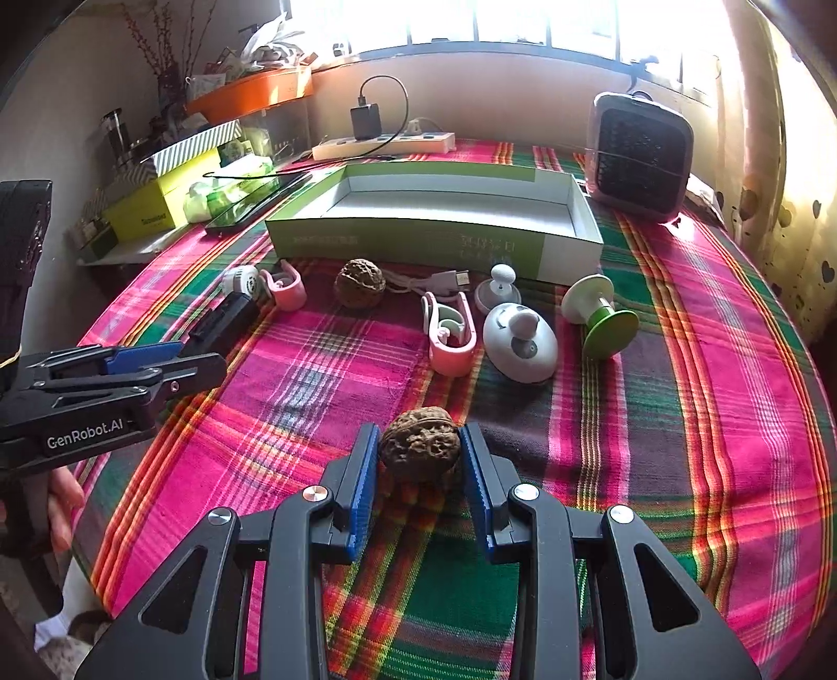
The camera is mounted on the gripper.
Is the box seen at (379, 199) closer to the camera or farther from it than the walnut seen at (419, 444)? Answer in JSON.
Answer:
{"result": "farther"}
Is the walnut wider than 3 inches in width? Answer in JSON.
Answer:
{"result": false}
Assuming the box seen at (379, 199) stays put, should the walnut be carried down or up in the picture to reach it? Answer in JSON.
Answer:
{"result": "up"}
